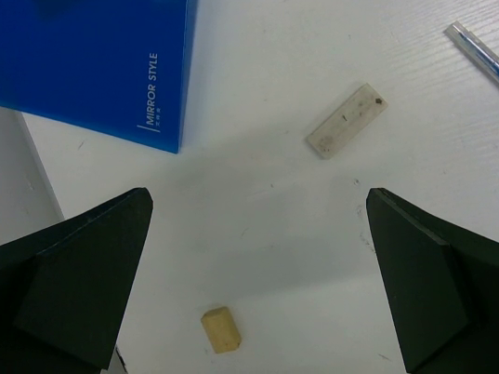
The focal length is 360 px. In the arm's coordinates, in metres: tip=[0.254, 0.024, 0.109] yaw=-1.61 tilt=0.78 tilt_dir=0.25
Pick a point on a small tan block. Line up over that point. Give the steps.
Small tan block: at (223, 332)
Where the gripper would land: (309, 156)
Gap right in the picture ≈ -0.067 m
Gap up in the picture ≈ -0.144 m
Picture right, in the arm's axes = (cos(yaw), sin(yaw)) = (cos(-1.61), sin(-1.61)) = (-0.039, -0.999)
Picture up, in the arm's axes = (-sin(yaw), cos(yaw)) = (0.999, -0.039)
Move = gap right × picture right + gap up × picture up = -0.067 × (-0.039, -0.999) + (-0.144) × (0.999, -0.039) = (-0.141, 0.073) m
New position = tip + move = (0.254, 0.024) + (-0.141, 0.073) = (0.113, 0.097) m
Distance to move = √((-0.141)² + 0.073²) = 0.159 m
Lined up before moving (within 0.02 m)? 0.159 ≥ 0.02, so no
